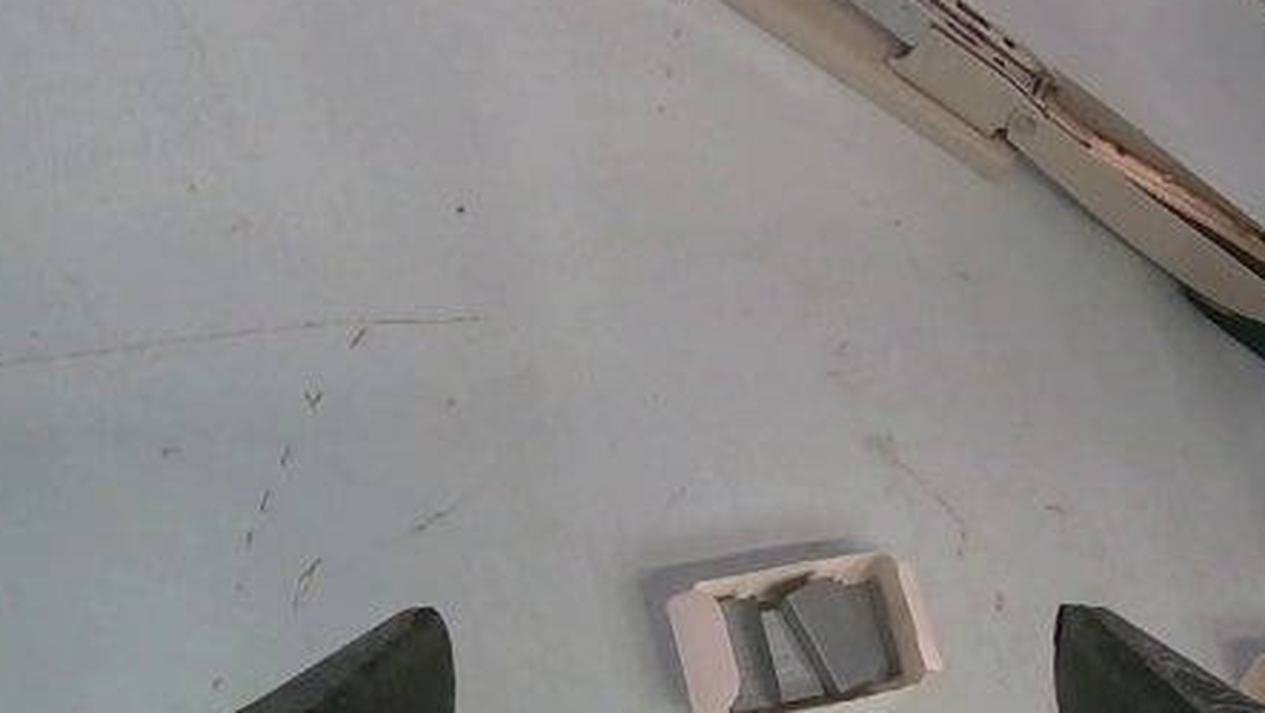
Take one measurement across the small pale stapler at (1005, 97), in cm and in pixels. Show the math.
Physical span ≈ 3.8 cm
Opposite edges: (961, 159), (1035, 57)
Span in the image = sqrt((1035 - 961)^2 + (159 - 57)^2) = 126 px
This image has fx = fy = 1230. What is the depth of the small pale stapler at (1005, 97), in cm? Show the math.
Depth = focal length * physical span / span in the image = 1230 * 3.8 / 126 = 37.1 cm
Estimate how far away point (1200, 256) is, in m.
0.39
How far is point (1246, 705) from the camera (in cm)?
11.0
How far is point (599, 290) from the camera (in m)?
0.32
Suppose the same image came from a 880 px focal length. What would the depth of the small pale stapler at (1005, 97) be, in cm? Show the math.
Depth = focal length * physical span / span in the image = 880 * 3.8 / 126 = 26.5 cm
